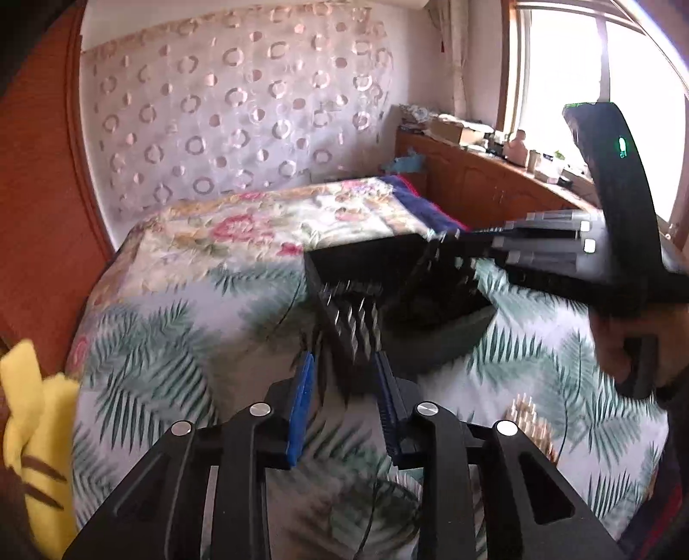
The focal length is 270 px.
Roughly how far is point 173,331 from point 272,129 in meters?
1.86

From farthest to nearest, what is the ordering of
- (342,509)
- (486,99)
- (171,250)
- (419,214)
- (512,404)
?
1. (486,99)
2. (419,214)
3. (171,250)
4. (512,404)
5. (342,509)

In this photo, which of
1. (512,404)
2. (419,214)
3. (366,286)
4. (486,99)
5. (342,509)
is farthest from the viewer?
(486,99)

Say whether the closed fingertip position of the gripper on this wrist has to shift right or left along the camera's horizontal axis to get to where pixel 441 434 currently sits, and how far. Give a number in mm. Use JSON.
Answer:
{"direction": "right", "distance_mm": 27}

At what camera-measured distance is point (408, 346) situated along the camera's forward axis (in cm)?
15.9

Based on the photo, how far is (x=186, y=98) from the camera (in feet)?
3.87

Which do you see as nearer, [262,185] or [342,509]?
[342,509]

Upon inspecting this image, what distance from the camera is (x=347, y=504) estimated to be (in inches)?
5.09

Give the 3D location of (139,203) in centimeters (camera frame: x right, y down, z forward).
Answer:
(-154.4, -67.7, 147.2)

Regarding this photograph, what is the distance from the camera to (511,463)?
1.83 inches

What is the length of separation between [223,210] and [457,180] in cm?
141.5

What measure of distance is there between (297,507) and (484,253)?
206 mm

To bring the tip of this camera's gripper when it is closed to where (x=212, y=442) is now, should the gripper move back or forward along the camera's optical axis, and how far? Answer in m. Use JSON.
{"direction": "back", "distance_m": 0.071}

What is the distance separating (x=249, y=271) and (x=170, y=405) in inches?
7.18

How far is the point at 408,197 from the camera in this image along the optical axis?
4.016ft

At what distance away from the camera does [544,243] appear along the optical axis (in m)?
0.12

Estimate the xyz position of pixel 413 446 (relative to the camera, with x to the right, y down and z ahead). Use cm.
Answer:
(1.9, 4.3, 6.3)

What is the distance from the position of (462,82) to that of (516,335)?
7.168 ft

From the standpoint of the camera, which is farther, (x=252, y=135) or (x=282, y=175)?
(x=282, y=175)

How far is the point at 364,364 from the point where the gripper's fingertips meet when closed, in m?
0.03

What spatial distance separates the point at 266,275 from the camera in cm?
30.0

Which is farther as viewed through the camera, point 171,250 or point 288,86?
point 288,86

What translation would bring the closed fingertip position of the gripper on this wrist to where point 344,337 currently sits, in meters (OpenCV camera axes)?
(0.001, -0.007, 0.034)

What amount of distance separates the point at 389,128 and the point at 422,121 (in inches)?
12.27

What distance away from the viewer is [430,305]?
0.23 m

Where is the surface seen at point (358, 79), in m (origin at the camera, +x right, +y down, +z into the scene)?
(0.110, -1.604, 1.504)

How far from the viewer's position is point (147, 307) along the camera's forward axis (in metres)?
0.25
